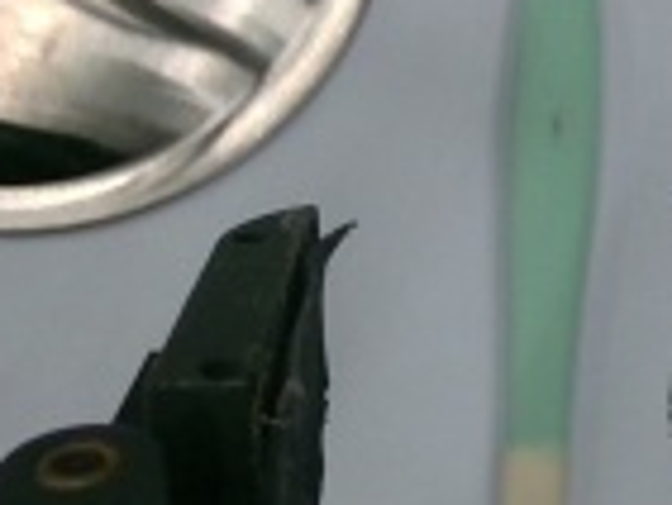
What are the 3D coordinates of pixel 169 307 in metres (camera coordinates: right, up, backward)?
(-0.032, -0.010, -0.203)

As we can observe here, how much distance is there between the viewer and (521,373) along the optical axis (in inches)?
7.59

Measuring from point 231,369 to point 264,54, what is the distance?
0.143 metres

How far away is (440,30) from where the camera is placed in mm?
214

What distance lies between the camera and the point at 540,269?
19.8 centimetres

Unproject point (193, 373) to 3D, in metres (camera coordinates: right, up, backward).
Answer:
(-0.010, -0.009, -0.076)

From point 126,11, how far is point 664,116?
112 millimetres

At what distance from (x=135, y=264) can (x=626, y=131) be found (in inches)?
3.98

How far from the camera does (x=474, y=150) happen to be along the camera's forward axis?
20.7 centimetres

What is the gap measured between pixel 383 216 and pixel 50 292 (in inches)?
2.61

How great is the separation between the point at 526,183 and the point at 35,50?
0.103 meters

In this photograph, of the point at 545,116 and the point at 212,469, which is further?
the point at 545,116

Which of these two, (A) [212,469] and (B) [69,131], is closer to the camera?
(A) [212,469]

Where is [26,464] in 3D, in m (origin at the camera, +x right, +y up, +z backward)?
(-0.021, -0.014, -0.073)

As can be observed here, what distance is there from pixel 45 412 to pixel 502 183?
9.8 cm

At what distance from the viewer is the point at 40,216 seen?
20.7 cm

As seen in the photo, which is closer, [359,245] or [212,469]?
[212,469]

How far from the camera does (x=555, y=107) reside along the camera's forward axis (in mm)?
204

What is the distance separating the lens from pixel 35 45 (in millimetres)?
214

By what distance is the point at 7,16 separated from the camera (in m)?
0.215

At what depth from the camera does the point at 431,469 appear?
0.628ft
